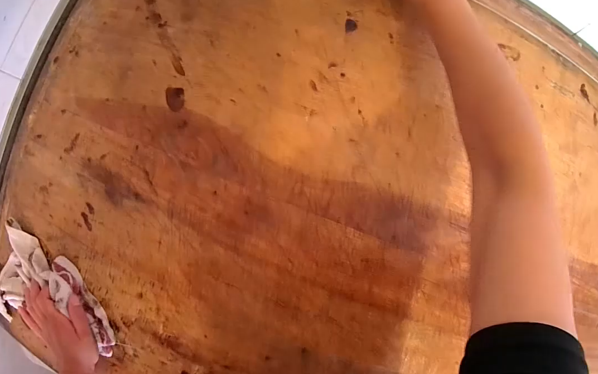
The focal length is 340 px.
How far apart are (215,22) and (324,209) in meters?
0.281

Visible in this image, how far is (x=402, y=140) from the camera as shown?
1.321 feet

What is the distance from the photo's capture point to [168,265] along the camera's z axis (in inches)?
15.45

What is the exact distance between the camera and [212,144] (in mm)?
402

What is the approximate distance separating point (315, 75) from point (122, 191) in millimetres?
284

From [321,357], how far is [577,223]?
43.5 cm

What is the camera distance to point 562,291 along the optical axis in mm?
183

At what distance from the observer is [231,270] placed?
15.51 inches

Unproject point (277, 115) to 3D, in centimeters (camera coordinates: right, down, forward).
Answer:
(-2.6, -8.5, 40.3)

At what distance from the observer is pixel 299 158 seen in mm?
400

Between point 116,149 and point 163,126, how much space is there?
0.240 ft

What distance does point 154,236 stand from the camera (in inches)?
15.45

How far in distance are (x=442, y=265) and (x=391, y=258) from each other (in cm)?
7.0

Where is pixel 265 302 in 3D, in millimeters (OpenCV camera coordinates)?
(-38, 139, 393)

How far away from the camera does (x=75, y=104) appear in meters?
0.399

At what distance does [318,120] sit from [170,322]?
0.313 meters

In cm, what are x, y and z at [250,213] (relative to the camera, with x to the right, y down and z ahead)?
(-5.7, 3.1, 39.7)

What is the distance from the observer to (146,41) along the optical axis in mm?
406
